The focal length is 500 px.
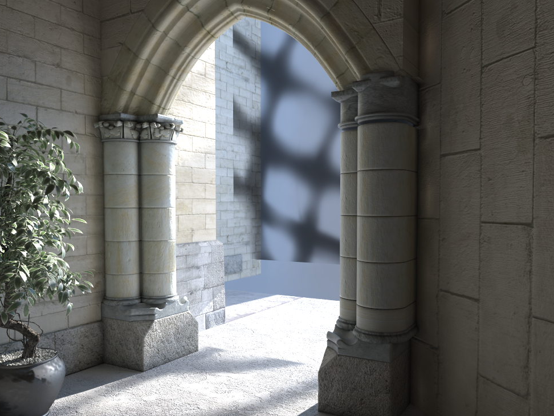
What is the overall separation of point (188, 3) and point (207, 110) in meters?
1.42

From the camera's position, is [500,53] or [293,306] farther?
[293,306]

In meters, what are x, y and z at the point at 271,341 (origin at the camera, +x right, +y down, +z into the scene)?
(-0.04, 1.09, 4.09)

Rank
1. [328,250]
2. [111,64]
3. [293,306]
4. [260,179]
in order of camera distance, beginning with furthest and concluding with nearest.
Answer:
[293,306], [260,179], [328,250], [111,64]

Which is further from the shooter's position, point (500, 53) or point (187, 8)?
point (187, 8)

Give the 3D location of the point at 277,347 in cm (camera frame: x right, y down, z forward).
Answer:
(1, 109, 391)

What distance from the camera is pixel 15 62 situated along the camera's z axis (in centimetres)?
300

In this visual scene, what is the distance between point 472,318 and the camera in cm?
228

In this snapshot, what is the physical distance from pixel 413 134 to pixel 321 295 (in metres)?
7.08

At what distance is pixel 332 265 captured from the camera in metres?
9.32

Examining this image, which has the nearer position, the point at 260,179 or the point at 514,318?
the point at 514,318

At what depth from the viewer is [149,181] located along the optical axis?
3.52m

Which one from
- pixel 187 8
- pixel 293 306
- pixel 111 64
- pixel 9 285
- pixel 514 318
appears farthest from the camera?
pixel 293 306

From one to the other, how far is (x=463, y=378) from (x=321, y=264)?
7103 millimetres

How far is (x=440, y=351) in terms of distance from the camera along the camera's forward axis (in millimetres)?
2514

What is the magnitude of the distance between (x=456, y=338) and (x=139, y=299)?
84.5 inches

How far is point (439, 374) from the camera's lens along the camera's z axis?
99.5 inches

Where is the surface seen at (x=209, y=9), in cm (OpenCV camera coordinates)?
(-43, -126, 327)

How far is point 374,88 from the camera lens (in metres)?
2.52

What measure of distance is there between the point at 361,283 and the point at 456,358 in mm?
569

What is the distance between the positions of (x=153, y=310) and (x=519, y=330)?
7.59 ft

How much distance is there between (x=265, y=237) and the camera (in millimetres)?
5072

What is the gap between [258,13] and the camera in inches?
123
